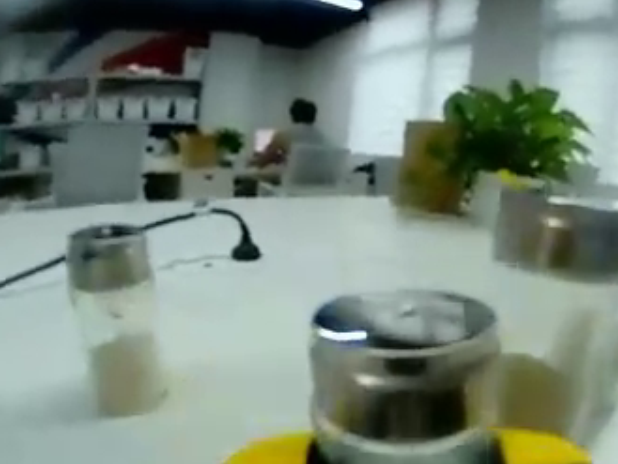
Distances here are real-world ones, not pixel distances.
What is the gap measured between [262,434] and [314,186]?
8.269 ft

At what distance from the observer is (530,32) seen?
7.405ft

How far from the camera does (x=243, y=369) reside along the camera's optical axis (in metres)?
0.231

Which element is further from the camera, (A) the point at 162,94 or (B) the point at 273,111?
(B) the point at 273,111

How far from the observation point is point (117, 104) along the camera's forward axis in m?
4.268

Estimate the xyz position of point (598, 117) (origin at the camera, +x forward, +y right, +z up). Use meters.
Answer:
(1.861, 1.724, 0.763)

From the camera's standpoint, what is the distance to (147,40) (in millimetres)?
4328

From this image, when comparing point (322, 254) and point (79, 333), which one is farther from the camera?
point (322, 254)

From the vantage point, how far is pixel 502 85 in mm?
2518

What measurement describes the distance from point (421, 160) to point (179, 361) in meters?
0.913

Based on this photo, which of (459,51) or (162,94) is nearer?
(459,51)

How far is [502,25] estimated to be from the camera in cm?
246.9

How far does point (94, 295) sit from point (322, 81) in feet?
16.998

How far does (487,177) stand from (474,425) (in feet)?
2.776

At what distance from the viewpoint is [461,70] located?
2.896 m

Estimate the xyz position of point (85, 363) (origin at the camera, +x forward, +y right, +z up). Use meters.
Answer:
(0.220, -0.154, -0.080)

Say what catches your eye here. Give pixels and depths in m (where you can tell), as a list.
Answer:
- potted plant (500, 134): 0.793 m
- glass seasoning bottle (402, 397)
- black cable (15, 278)

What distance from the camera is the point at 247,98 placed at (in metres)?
5.080
